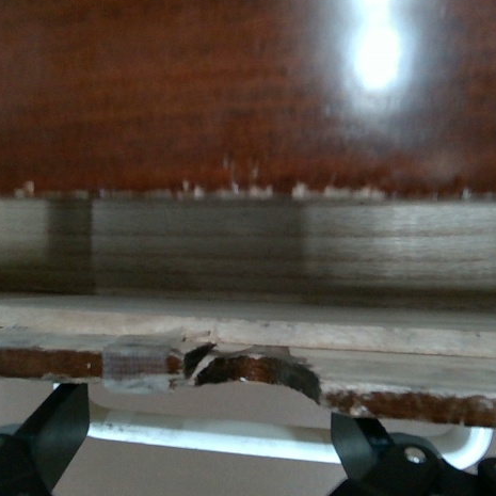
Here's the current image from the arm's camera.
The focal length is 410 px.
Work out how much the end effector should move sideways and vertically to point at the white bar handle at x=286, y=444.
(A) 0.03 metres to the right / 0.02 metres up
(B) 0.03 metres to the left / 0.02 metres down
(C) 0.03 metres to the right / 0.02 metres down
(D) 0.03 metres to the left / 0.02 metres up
C
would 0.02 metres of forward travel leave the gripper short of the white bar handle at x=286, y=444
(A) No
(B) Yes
A
